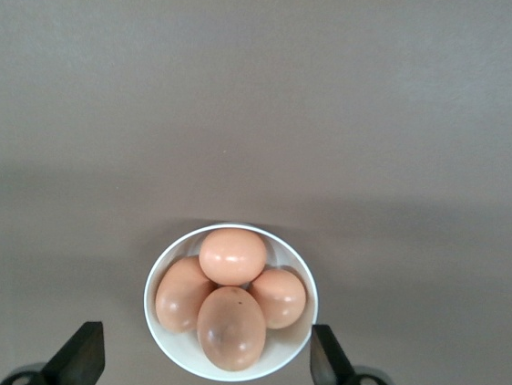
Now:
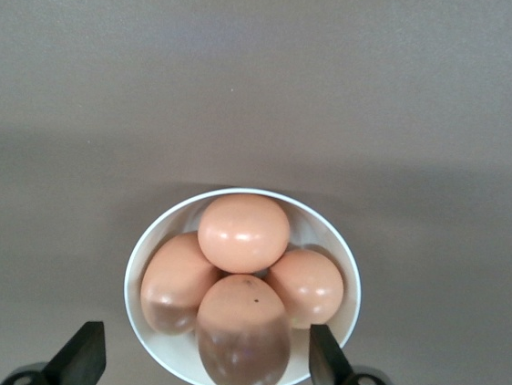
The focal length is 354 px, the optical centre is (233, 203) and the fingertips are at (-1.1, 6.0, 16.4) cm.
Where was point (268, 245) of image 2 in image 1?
[250, 265]
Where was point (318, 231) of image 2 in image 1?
[289, 256]
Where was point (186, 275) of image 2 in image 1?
[190, 287]
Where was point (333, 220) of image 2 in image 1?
[299, 248]
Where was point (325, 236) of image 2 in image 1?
[294, 260]
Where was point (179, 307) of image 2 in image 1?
[185, 311]
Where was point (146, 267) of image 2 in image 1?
[160, 282]
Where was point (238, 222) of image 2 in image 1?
[228, 248]
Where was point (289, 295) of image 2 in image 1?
[265, 302]
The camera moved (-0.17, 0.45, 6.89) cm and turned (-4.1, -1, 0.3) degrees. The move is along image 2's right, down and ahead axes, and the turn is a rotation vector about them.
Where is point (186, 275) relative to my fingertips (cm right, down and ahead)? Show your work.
Same point in image 1: (190, 287)
Lens distortion: small
With the camera's turn undone = (190, 287) rotated by (4.1, 1, -0.3) degrees = (197, 261)
Shift in y = 261 - 275 = -14 px
Pixels from centre = 261 - 203 = 58 px
Depth = (focal length · move down - pixels from centre · move ahead) / shift = (354 · 0.45 - 58 · 6.89) / (-14) = (159.3 - 399.62) / (-14) = -240.32 / (-14) = 17.2 cm
Right of the camera = (x - centre x) · depth / focal length = (186 - 233) · 17.2 / 354 = -2.3 cm
Down from the camera = (y - centre y) · depth / focal length = (275 - 203) · 17.2 / 354 = 3.5 cm
Offset = (right, down, depth) - fingertips = (-2.3, 3.5, 17.2) - (-1.1, 6.0, 16.4) = (-1.2, -2.5, 0.8) cm
If I closed now, would that point be between the fingertips? no
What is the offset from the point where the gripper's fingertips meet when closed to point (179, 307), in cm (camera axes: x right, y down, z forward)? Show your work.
Same point in image 1: (185, 311)
Lens distortion: small
With the camera's turn undone = (185, 311) rotated by (4.1, 1, -0.3) degrees = (193, 284)
Shift in y = 284 - 307 = -23 px
Pixels from centre = 284 - 203 = 81 px
Depth = (focal length · move down - pixels from centre · move ahead) / shift = (354 · 0.45 - 81 · 6.89) / (-23) = (159.3 - 558.09) / (-23) = -398.79 / (-23) = 17.3 cm
Right of the camera = (x - centre x) · depth / focal length = (179 - 233) · 17.3 / 354 = -2.6 cm
Down from the camera = (y - centre y) · depth / focal length = (307 - 203) · 17.3 / 354 = 5.1 cm
Offset = (right, down, depth) - fingertips = (-2.6, 5.1, 17.3) - (-1.1, 6.0, 16.4) = (-1.5, -0.9, 0.9) cm
If I closed now, would that point be between the fingertips? maybe
